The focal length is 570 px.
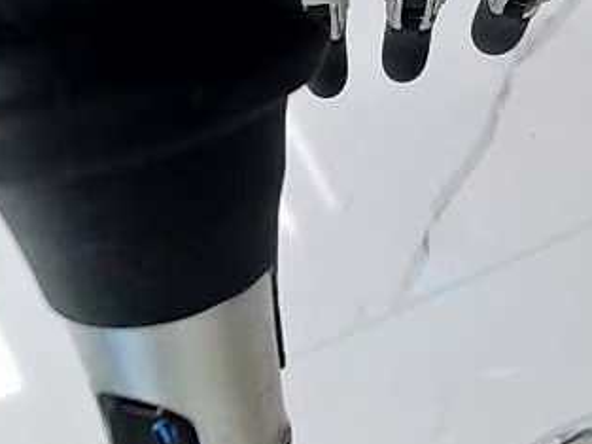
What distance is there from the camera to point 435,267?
17.16 inches

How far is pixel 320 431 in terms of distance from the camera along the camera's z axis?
440 mm

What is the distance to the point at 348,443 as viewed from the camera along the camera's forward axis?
43.7 cm

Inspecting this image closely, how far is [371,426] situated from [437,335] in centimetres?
8.5

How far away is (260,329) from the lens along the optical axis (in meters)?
0.07

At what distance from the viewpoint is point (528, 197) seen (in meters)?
0.43

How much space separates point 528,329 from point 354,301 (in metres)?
0.12

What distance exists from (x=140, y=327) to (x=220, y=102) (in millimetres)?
25

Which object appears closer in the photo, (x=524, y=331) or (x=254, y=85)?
(x=254, y=85)

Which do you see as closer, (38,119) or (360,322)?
(38,119)

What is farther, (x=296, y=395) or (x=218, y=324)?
(x=296, y=395)

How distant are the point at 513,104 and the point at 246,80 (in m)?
0.42

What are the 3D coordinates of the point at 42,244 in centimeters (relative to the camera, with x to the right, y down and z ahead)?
(-2.5, 0.2, 5.5)

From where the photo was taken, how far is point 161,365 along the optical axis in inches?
2.47

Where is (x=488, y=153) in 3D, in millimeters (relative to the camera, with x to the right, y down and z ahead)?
(144, -51, 435)

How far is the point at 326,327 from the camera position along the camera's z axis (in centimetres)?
44.5

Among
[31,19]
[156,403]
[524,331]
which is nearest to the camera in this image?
[31,19]

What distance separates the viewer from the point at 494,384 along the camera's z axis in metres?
0.42

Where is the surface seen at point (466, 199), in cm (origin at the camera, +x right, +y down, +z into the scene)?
(12.7, -1.7, 43.5)

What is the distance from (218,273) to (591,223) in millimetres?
420

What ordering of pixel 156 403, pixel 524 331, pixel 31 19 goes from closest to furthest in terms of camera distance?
pixel 31 19, pixel 156 403, pixel 524 331

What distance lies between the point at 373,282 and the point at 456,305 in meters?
0.06

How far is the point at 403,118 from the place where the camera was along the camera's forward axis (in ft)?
1.46
